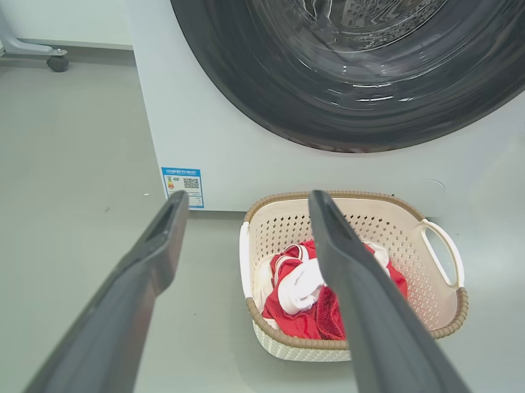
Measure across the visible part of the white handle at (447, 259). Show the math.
Real span ≈ 10.8 cm
Edge pixels: (426, 219), (462, 286)
Span in the image = √((462 − 426)² + (286 − 219)²) = 76 px
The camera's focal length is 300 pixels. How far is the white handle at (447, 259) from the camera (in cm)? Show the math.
Distance from the camera = focal length × real span ÷ span in the image = 300 × 10.8 ÷ 76 = 42.6 cm
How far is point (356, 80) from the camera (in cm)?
42.6
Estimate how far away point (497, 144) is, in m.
0.490
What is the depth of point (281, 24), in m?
0.390
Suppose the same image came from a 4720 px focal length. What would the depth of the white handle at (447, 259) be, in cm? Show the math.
Distance from the camera = focal length × real span ÷ span in the image = 4720 × 10.8 ÷ 76 = 670.7 cm
